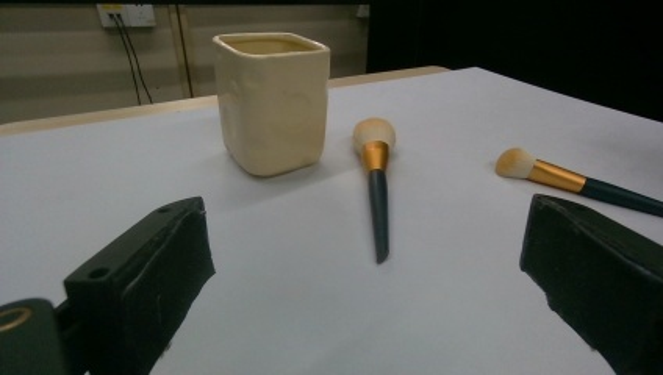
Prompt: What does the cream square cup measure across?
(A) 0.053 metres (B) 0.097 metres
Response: B

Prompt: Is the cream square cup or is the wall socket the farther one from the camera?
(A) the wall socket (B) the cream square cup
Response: A

